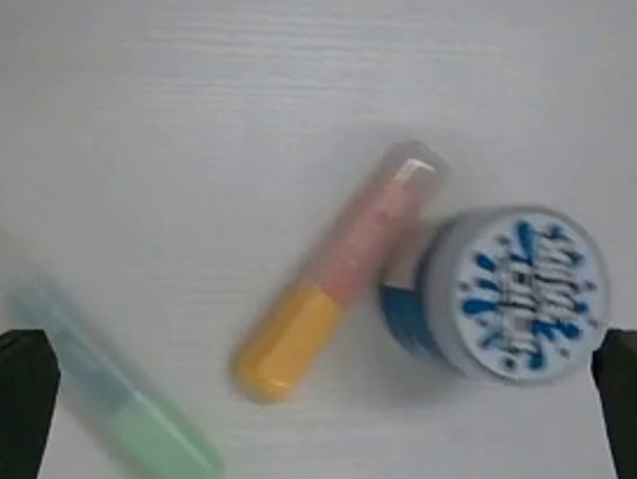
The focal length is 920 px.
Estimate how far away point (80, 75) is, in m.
0.34
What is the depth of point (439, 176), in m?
0.38
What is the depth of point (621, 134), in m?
0.40
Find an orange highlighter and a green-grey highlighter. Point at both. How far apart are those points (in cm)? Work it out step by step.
Orange highlighter: pixel (278, 351), depth ≈ 34.5 cm
Green-grey highlighter: pixel (164, 452), depth ≈ 33.4 cm
Gap in the image plane ≈ 5.4 cm
Depth gap = 34.5 - 33.4 = 1.1 cm
Total distance = sqrt(gap in the image plane^2 + depth gap^2) = sqrt(5.4^2 + 1.1^2) = 5.5 cm
